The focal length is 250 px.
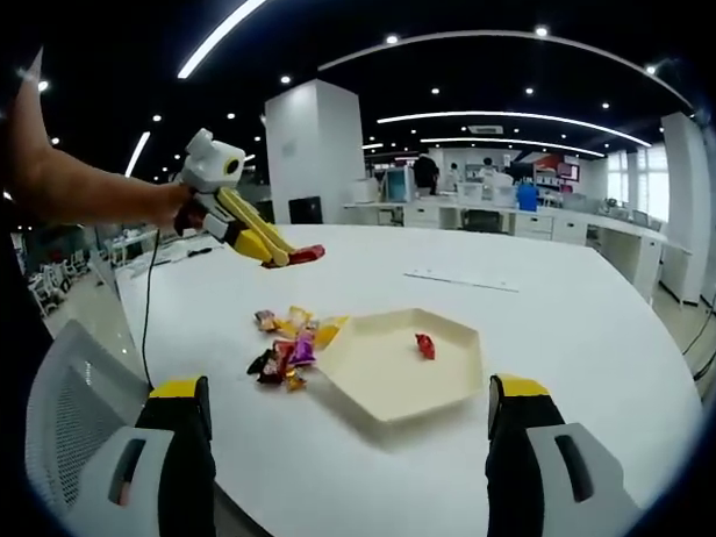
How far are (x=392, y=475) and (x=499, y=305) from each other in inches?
15.19

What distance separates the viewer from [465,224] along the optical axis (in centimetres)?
321.1

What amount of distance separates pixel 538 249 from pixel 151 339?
1.214 meters

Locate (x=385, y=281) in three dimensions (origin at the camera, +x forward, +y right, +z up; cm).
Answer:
(59.2, 6.6, -3.2)

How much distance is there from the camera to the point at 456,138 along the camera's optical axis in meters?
5.241

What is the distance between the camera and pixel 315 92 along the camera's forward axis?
2.519m

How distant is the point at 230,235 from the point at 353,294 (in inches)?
12.75

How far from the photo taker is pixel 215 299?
55.2 centimetres

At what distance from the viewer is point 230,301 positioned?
1.752 feet

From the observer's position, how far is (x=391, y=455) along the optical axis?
0.182 metres

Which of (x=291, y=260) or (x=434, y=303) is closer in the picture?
(x=291, y=260)

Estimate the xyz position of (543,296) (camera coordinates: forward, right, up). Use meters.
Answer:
(0.428, 0.411, -0.061)

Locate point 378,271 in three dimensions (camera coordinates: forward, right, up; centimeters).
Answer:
(66.4, 5.5, -0.8)

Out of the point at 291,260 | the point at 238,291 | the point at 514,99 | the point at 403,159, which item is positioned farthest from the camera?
the point at 403,159

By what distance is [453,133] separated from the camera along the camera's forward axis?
17.151ft

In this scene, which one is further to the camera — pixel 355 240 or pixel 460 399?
pixel 355 240

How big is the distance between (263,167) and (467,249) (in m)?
5.280

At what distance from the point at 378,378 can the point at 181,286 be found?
2.350 feet

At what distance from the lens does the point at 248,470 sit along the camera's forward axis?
0.158 metres

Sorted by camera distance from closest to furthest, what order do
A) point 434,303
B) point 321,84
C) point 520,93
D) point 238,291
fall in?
point 434,303 → point 238,291 → point 321,84 → point 520,93

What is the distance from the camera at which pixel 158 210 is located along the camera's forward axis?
0.816 ft

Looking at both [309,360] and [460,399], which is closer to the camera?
[460,399]

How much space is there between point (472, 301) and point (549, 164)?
23.552 feet
